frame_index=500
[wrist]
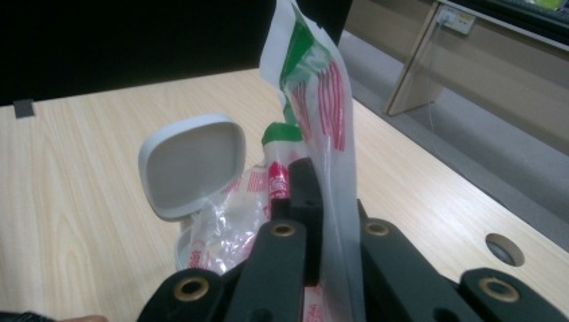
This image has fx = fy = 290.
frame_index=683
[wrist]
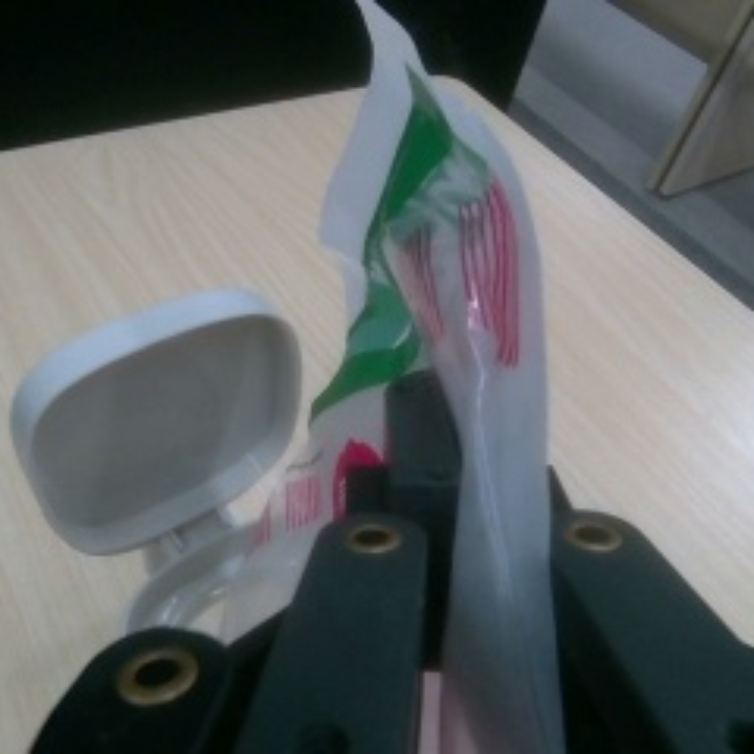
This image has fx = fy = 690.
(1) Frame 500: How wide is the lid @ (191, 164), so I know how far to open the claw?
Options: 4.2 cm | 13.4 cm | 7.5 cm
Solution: 7.5 cm
